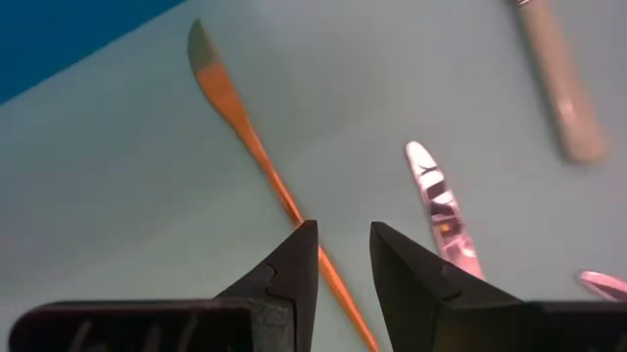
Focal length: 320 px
Where is the knife at [603, 284] relative to my fingertips, in my own frame? Answer in a sentence. Answer: To bring the fingertips to the knife at [603, 284], the gripper must move 6.5 inches to the right, 2.8 inches down and 2.4 inches forward.
Align with the blade at [454, 240]: left or right? Answer in a sentence. Answer: From the hand's current position, the blade at [454, 240] is to the right.
By how much should the gripper move forward to bring its tips level with the blade at [454, 240]? Answer in a sentence. Answer: The along-axis distance from the fingertips to the blade at [454, 240] works out to 2.4 inches.
